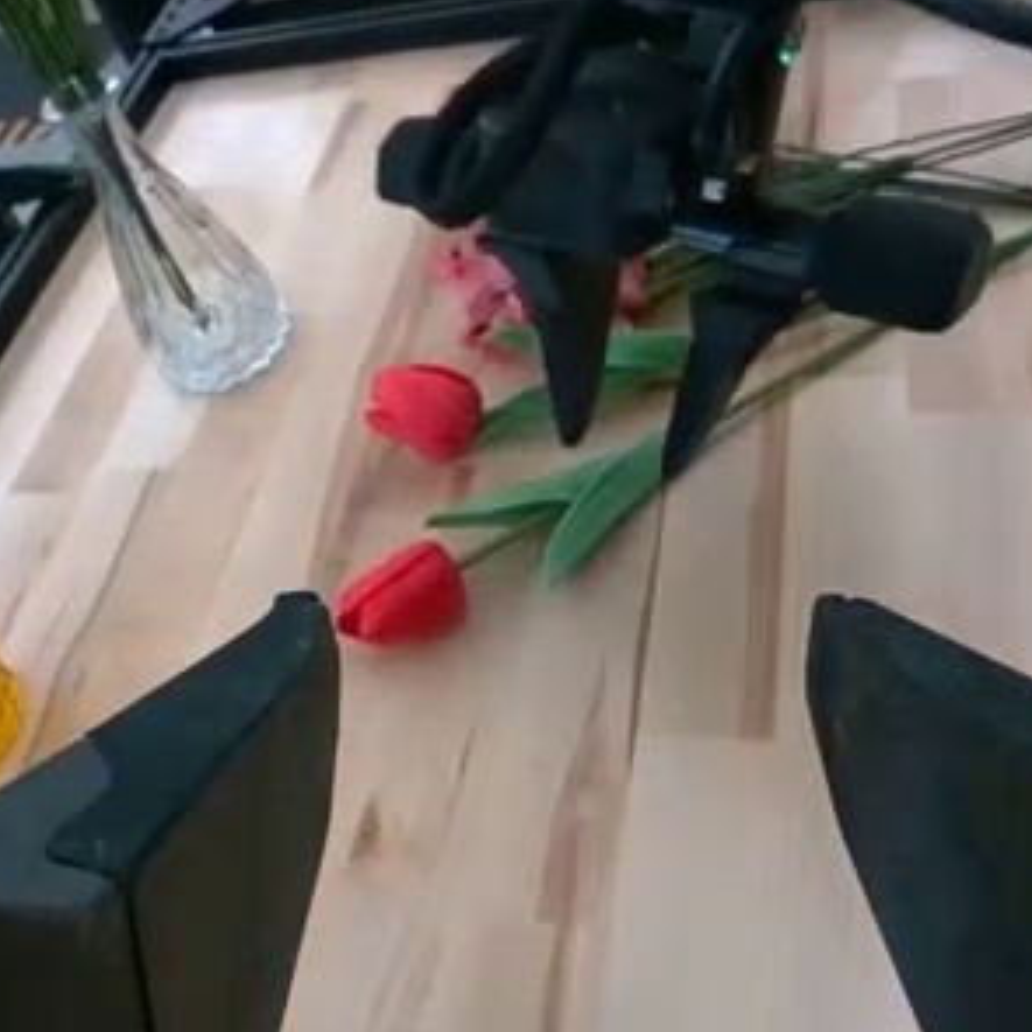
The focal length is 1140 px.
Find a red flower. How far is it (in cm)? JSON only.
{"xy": [421, 411], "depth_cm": 44.9}
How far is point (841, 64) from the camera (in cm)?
57.2
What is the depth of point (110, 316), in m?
0.593
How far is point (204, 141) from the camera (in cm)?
68.4
